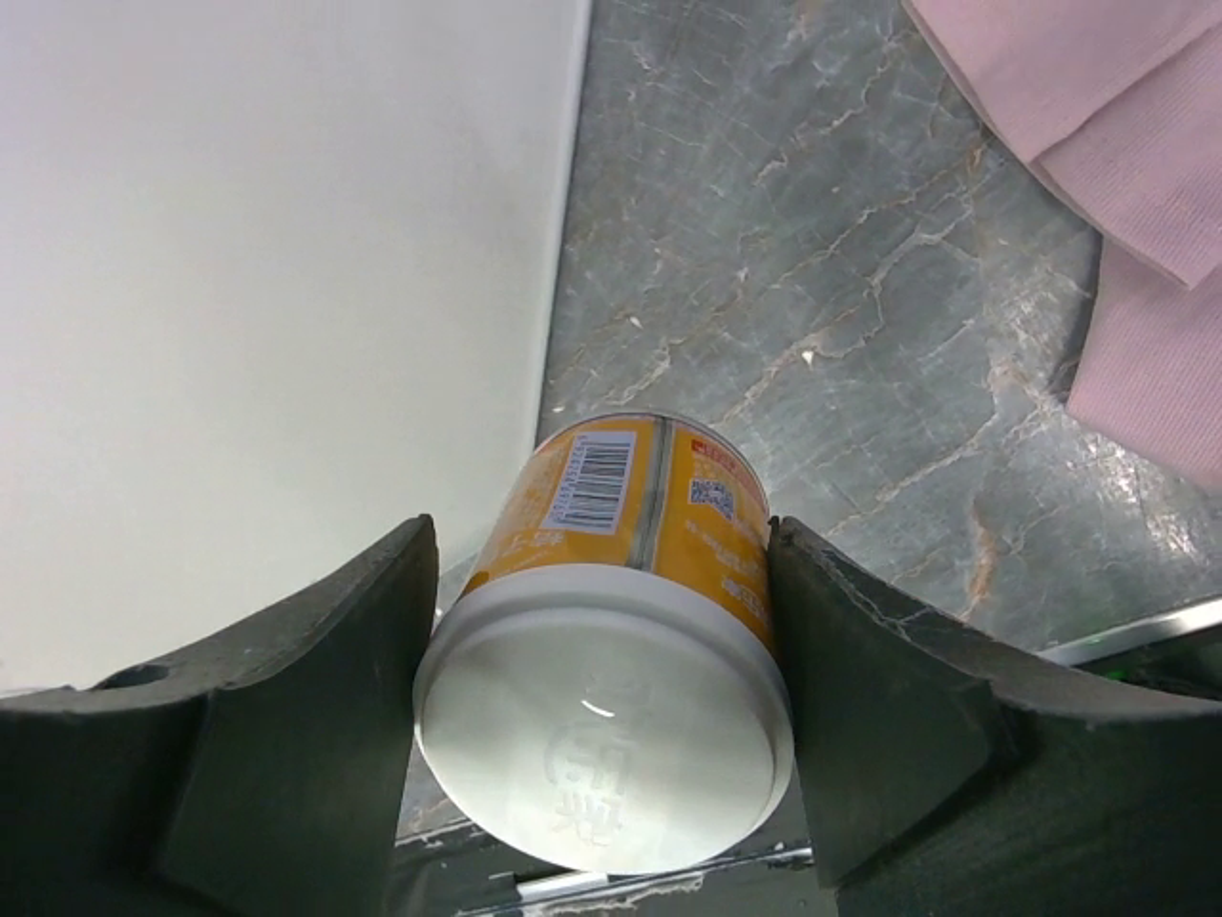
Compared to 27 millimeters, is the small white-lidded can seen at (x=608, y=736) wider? Yes.
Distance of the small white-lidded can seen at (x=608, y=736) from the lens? The small white-lidded can seen at (x=608, y=736) sits about 11.9 centimeters away.
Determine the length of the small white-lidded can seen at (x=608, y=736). 9.0 centimeters.
